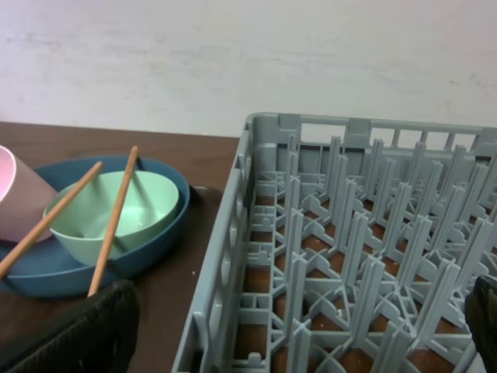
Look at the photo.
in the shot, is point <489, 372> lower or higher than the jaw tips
lower
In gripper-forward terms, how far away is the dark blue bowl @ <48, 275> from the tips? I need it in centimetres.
12
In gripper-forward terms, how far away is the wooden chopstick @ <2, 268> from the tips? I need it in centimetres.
12
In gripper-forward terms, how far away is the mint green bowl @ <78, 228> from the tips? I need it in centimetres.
22
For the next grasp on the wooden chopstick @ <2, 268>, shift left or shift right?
left
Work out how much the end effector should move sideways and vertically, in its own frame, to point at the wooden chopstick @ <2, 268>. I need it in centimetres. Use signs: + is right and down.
(-21, 8)
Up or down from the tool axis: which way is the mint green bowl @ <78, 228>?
down
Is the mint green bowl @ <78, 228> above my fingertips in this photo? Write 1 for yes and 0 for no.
1
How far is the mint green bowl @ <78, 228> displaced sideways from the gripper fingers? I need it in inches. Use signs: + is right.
-9
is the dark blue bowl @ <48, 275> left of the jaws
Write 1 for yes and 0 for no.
1
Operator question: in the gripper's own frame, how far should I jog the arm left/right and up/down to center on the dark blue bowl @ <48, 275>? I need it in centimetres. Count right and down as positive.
(-19, 9)
